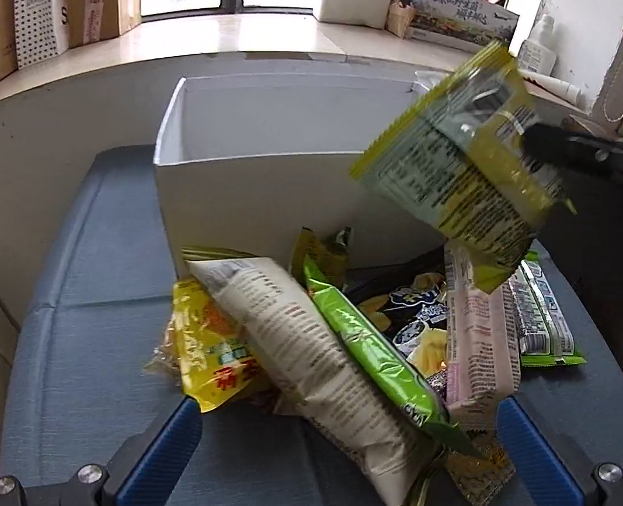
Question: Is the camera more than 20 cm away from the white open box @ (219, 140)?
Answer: Yes.

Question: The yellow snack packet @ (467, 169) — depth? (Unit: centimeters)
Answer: 15.2 cm.

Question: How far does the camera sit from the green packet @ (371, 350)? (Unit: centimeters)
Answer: 16.8 cm.

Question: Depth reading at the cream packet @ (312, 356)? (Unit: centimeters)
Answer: 17.7 cm.

